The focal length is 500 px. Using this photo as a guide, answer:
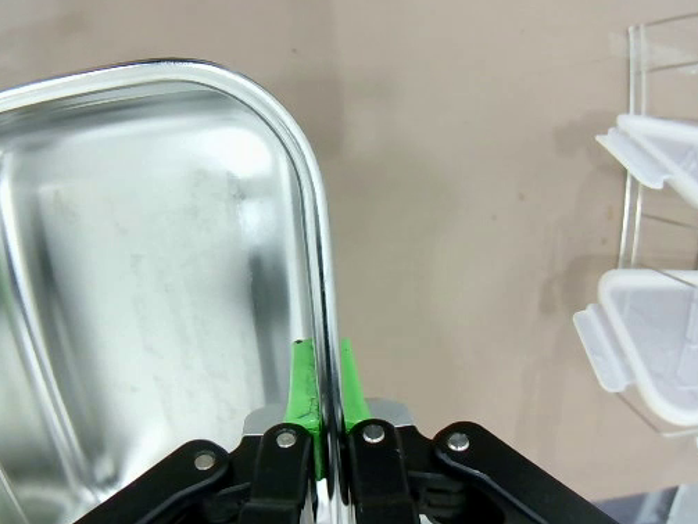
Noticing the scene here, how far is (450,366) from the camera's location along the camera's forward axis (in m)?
0.391

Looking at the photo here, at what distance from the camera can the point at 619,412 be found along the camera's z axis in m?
0.410

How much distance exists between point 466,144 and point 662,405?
22.0 cm

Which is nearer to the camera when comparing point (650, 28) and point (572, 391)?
point (650, 28)

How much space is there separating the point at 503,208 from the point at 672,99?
183mm

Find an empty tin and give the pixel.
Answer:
(85, 264)

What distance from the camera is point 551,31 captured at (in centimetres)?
33.2

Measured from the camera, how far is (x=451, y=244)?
0.368 metres

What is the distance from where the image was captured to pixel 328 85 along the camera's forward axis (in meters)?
0.338

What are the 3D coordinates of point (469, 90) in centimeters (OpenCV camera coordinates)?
(8.7, -12.2, 34.2)

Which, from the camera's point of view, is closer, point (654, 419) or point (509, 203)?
point (509, 203)

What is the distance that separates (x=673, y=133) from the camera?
0.312 m

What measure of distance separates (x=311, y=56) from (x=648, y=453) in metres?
0.482

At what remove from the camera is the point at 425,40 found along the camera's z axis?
0.332 metres

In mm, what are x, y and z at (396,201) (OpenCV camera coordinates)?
(34, -43, 359)

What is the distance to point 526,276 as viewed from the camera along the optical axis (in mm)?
376

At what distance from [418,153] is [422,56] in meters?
0.070

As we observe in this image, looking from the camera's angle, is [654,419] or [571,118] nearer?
[571,118]
